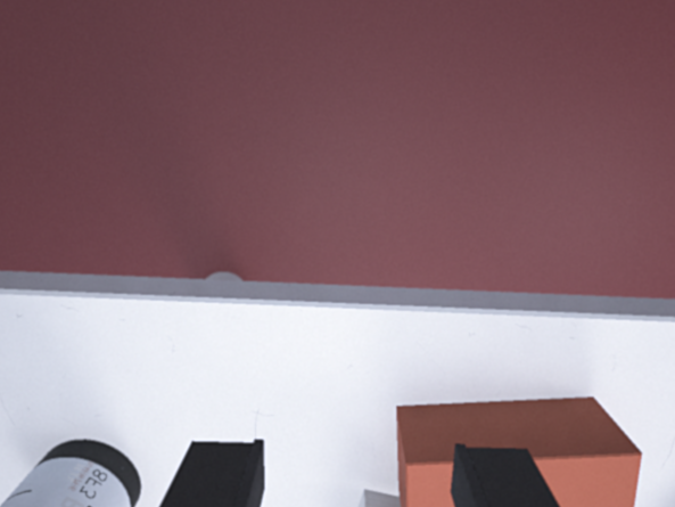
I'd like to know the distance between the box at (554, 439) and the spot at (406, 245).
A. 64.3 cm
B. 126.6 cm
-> A. 64.3 cm
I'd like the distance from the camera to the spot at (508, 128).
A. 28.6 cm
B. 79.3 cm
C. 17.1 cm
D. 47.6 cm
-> B. 79.3 cm
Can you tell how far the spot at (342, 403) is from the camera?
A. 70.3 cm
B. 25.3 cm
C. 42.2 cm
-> B. 25.3 cm
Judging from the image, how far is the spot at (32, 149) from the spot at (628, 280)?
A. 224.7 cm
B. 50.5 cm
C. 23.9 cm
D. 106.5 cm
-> D. 106.5 cm
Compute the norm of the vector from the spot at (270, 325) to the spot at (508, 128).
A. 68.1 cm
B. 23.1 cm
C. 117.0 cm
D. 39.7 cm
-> A. 68.1 cm
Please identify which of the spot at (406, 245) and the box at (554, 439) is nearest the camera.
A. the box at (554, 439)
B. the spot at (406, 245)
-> A. the box at (554, 439)
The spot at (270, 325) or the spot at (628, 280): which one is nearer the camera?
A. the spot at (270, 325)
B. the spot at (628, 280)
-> A. the spot at (270, 325)
